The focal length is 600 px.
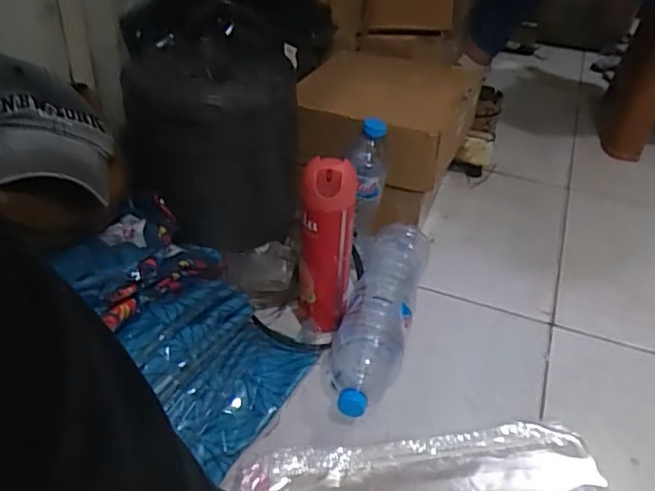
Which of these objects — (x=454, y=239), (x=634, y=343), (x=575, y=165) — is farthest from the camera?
(x=575, y=165)

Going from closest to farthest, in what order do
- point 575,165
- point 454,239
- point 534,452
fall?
point 534,452
point 454,239
point 575,165

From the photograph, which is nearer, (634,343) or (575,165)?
(634,343)

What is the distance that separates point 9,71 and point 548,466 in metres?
0.734

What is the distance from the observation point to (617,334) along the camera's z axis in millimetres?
859

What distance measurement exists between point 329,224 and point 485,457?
0.320 m

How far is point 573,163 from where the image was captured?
1275mm

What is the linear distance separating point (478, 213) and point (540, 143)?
355 mm

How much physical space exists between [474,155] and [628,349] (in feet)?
1.565

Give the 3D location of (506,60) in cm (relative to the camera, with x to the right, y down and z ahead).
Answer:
(55.7, -57.7, 185.6)

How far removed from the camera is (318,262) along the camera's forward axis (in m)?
0.755

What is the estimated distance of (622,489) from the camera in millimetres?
653

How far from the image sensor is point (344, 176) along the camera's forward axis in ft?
2.243

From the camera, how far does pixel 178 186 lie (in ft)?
2.701

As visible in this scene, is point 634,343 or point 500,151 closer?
point 634,343

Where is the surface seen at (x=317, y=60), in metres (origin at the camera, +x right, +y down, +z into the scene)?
(-0.018, -0.328, 1.059)

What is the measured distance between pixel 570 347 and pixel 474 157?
0.462 metres

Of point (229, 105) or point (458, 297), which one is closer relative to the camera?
point (229, 105)

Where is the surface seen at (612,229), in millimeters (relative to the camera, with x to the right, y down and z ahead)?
(526, -29, 1099)

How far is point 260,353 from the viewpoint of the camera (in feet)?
2.470

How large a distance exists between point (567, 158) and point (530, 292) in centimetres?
49.6

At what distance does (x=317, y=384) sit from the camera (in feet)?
2.435

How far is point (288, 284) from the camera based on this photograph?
0.799 m
